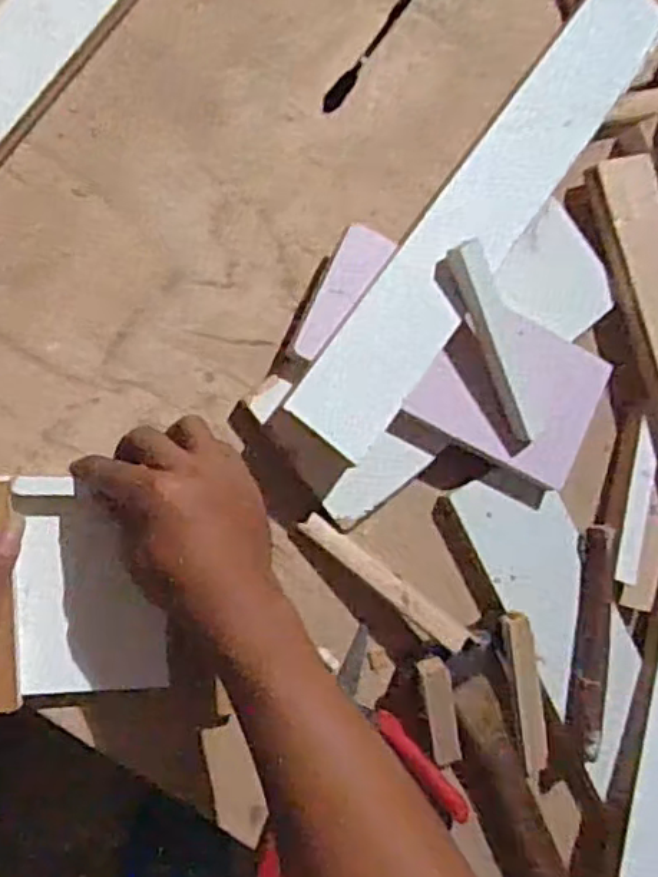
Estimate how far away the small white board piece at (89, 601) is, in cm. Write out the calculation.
Endpoints: (68, 477), (68, 694)
True size ≈ 14.1 cm
Size in pixels = 694 − 477 = 217 px
Focal length ≈ 820 px
Depth = focal length × true size ÷ size in pixels = 820 × 14.1 ÷ 217 = 53.3 cm
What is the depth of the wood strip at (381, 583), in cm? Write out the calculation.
Endpoints: (301, 521), (461, 647)
True size ≈ 14.3 cm
Size in pixels = √((461 − 301)² + (647 − 521)²) = 204 px
Depth = focal length × true size ÷ size in pixels = 820 × 14.3 ÷ 204 = 57.5 cm
